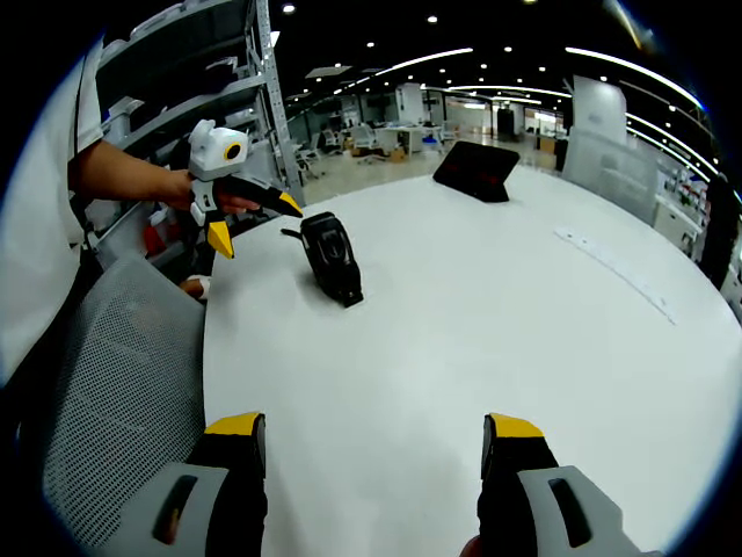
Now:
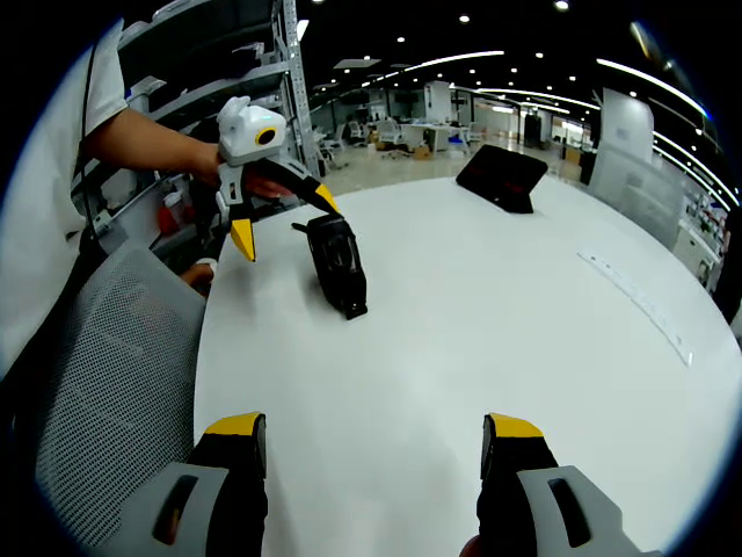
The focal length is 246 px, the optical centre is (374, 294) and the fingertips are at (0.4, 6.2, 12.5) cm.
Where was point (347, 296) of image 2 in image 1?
[343, 286]
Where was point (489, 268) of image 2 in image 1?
[473, 254]
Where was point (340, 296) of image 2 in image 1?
[336, 286]
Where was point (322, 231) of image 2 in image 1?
[316, 228]
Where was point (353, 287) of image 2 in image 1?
[348, 277]
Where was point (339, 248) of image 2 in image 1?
[333, 242]
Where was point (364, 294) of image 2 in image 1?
[359, 284]
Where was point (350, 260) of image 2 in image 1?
[344, 253]
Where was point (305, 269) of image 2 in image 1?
[300, 268]
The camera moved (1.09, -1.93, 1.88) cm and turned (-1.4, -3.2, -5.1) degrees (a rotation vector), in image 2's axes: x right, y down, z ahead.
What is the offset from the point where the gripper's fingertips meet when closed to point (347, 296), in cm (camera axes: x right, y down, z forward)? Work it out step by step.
Same point in image 1: (343, 286)
Lens distortion: small
With the camera's turn undone = (343, 286) rotated by (1.4, 3.2, 5.1) degrees = (358, 278)
Disparity in y = 278 - 296 = -18 px
Pixels from centre = 278 - 294 = -16 px
Depth = (focal length * move down - pixels from centre * move ahead) / disparity = (246 * (-1.93) - (-16) * 1.88) / (-18) = (-474.78 - (-30.08)) / (-18) = -444.7 / (-18) = 24.7 cm
Right of the camera = (x - centre x) * depth / focal length = (347 - 374) * 24.7 / 246 = -2.7 cm
Down from the camera = (y - centre y) * depth / focal length = (296 - 294) * 24.7 / 246 = 0.2 cm
From the fingertips = (right, down, depth) - fingertips = (-2.7, 0.2, 24.7) - (0.4, 6.2, 12.5) = (-3.1, -6.0, 12.2) cm
If I closed now, would that point be between the fingertips? no
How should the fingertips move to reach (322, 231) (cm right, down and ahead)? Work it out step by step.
Same point in image 1: (316, 228)
Lens distortion: small
With the camera's turn undone = (316, 228) rotated by (1.4, 3.2, 5.1) degrees = (336, 218)
Disparity in x = 336 - 322 = 14 px
Pixels from centre = 336 - 374 = -38 px
Depth = (focal length * move right - pixels from centre * move ahead) / disparity = (246 * 1.09 - (-38) * 1.88) / 14 = (268.14 - (-71.44)) / 14 = 339.58 / 14 = 24.3 cm
Right of the camera ≈ -5.3 cm
Down from the camera ≈ -6.5 cm
From the fingertips = (right, down, depth) - fingertips = (-5.3, -6.5, 24.3) - (0.4, 6.2, 12.5) = (-5.7, -12.7, 11.8) cm
If I closed now, would that point be between the fingertips? no
